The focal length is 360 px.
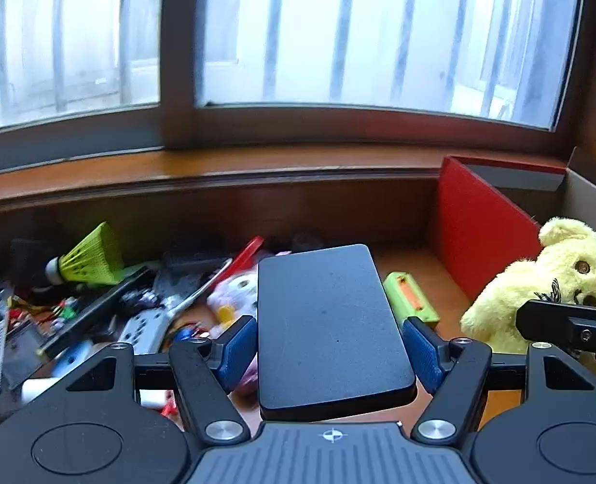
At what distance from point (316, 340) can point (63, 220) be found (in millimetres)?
332

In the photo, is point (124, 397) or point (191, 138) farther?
point (191, 138)

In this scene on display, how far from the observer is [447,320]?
0.335 m

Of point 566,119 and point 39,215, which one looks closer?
point 39,215

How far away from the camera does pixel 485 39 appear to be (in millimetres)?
578

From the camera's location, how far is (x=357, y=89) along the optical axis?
0.593 metres

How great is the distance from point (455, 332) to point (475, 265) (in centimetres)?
8.0

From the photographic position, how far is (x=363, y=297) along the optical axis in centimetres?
14.5

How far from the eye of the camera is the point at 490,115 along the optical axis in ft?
2.231

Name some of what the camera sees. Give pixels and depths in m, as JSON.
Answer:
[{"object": "desk clutter", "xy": [97, 308], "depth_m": 0.291}, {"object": "black slab", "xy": [331, 322], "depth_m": 0.136}]

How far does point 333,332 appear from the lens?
0.434 feet

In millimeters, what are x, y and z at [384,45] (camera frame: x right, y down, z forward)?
(145, -347, 556)

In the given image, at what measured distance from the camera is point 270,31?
0.504 metres

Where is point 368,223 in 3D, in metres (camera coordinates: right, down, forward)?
(0.084, -0.022, 0.428)

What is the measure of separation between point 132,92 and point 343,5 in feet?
1.215

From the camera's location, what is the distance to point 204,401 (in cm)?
7.1

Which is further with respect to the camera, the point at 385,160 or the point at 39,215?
the point at 385,160

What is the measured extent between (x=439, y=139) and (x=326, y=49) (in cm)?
23.9
